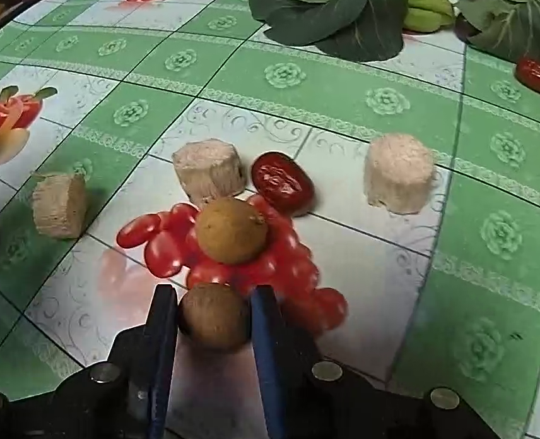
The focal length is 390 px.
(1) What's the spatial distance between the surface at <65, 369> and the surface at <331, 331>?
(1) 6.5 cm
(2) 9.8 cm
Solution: 2
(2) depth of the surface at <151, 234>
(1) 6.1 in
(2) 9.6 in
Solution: 1
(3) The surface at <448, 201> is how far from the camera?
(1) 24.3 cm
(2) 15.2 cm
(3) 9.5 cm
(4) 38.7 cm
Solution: 2
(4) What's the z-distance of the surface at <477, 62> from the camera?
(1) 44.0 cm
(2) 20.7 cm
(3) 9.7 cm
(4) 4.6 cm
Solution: 2
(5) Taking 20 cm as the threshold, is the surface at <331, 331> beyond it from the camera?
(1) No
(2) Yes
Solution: 1
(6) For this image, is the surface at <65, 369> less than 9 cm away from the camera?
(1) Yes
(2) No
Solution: 2
